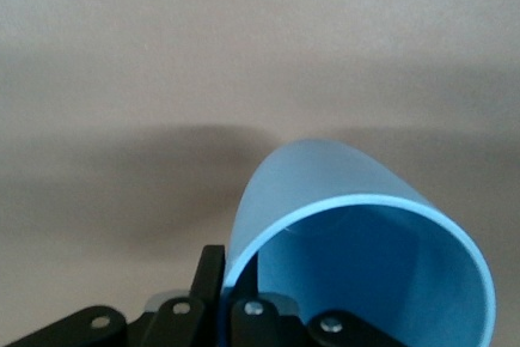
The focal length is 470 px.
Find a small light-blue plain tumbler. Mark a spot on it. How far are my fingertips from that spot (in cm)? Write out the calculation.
Where the fingertips would meet: pixel (229, 291), depth ≈ 16.4 cm
Small light-blue plain tumbler: pixel (346, 239), depth ≈ 23.3 cm
Ahead = object depth − fingertip depth = 23.3 − 16.4 = 6.9 cm
Right of the fingertips ≈ 5.4 cm
Down from the fingertips ≈ 0.0 cm
Distance = √(ahead² + right² + down²) = √(6.9² + 5.4² + 0.0²) = 8.8 cm
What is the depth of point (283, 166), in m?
0.18
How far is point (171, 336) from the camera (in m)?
0.11
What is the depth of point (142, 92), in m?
0.27
